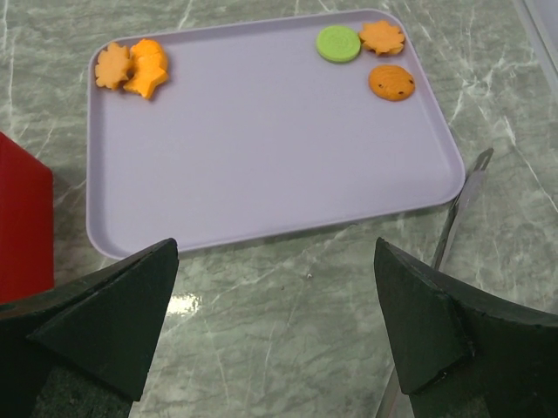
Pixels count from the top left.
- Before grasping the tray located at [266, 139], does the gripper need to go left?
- Yes
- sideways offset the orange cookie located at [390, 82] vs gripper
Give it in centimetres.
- 10.2 cm to the right to line up with the orange cookie located at [390, 82].
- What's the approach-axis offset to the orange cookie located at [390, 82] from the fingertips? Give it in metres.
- 0.216 m in the pointing direction.
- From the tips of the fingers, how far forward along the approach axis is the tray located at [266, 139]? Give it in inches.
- Still 6.2 in.
